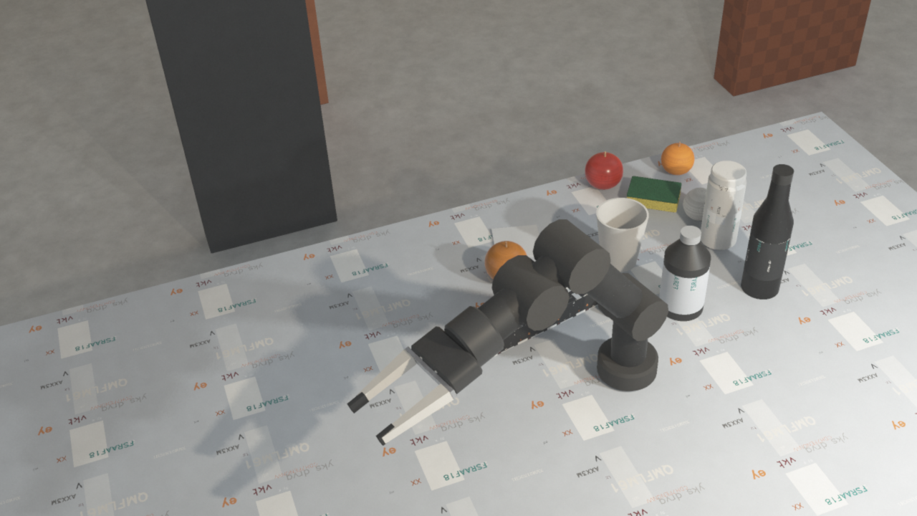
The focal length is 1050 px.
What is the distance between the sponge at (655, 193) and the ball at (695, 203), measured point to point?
The distance is about 8 centimeters.
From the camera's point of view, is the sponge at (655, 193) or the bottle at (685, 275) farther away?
The sponge sits farther back.
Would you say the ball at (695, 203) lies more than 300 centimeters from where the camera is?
no
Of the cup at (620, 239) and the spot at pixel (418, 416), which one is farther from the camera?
the cup at (620, 239)
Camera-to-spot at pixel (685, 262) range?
It's about 157 centimeters away.
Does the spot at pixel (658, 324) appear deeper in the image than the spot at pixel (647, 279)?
no
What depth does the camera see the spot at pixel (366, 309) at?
The camera is 168 centimeters from the spot at pixel (366, 309).
